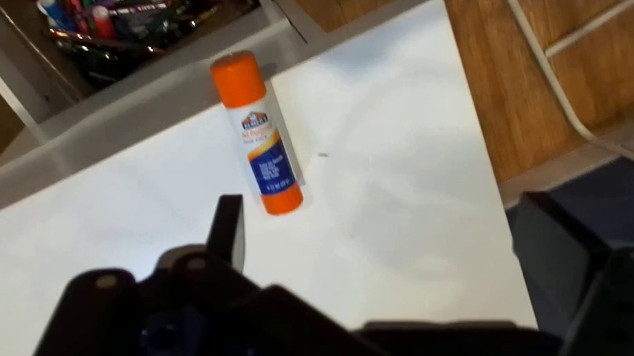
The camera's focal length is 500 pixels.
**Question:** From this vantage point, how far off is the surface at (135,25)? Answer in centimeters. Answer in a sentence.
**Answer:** The distance from the camera to the surface at (135,25) is 58.8 cm.

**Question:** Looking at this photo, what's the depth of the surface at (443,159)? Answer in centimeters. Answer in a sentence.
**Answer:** The estimated depth of the surface at (443,159) from the camera is 35.9 cm.

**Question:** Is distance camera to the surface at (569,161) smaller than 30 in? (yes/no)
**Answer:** no

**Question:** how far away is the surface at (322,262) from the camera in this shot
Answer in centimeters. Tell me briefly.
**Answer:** The surface at (322,262) is at a depth of 38.2 cm.

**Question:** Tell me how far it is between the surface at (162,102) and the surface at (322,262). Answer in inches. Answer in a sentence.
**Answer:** The vector from the surface at (162,102) to the surface at (322,262) has a length of 6.8 in.

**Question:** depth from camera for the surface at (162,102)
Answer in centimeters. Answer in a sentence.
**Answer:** From the lens, the surface at (162,102) is about 38.1 cm away.

